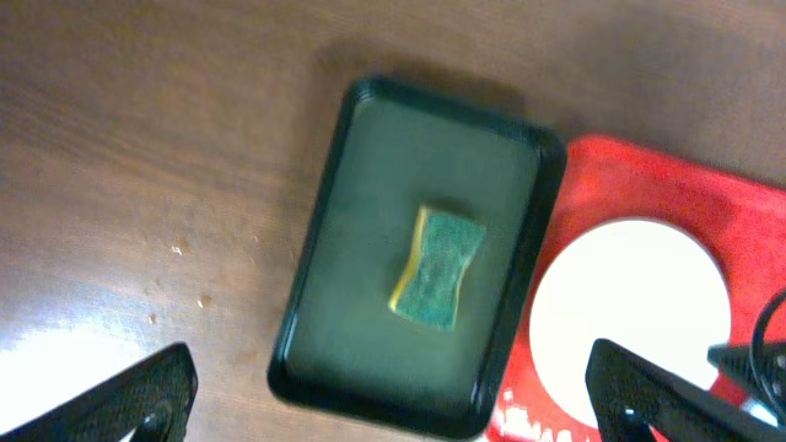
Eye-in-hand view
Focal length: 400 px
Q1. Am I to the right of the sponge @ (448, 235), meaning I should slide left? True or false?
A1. False

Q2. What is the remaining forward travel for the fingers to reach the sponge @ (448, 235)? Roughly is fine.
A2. About 22 cm

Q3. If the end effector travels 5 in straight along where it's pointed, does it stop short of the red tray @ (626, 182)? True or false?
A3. True

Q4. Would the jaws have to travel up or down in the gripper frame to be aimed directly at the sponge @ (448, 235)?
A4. Down

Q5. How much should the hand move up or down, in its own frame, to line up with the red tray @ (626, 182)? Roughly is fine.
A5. 6 cm down

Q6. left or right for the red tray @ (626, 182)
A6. Right

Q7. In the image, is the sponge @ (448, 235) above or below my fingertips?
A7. Above

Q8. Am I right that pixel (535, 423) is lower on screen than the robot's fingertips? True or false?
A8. True

